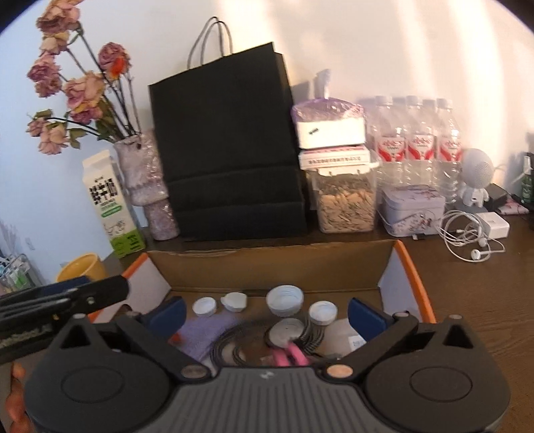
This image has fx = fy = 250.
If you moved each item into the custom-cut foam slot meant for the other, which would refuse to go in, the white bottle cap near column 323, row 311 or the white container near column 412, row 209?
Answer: the white container
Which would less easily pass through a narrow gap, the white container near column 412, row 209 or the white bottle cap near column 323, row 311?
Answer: the white container
